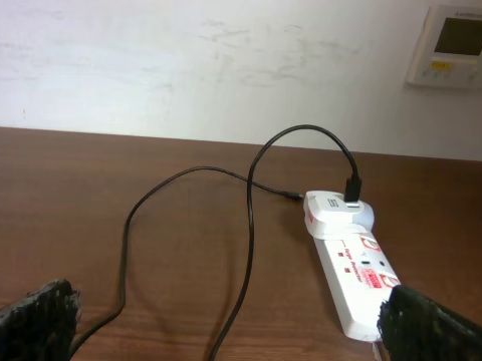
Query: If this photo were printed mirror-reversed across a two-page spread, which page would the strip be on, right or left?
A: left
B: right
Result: A
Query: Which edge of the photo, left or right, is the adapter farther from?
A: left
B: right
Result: A
